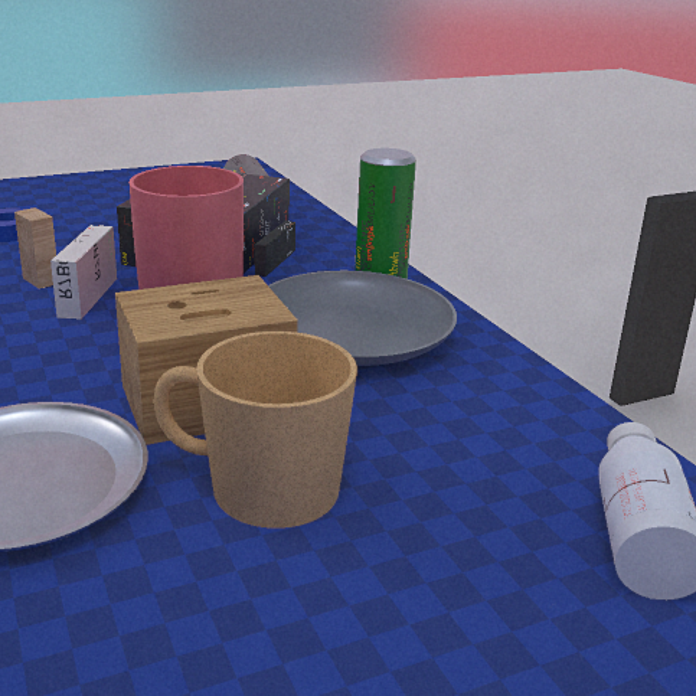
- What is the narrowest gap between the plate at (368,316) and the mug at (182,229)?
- 1.4 centimetres.
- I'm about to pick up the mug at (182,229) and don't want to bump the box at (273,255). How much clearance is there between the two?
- 6.2 centimetres.
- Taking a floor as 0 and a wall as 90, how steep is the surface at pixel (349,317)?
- 0 deg.
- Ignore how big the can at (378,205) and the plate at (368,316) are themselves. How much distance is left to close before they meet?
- 0.6 centimetres.
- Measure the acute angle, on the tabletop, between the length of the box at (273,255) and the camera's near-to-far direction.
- 17 deg.
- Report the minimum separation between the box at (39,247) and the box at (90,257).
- 2.9 centimetres.
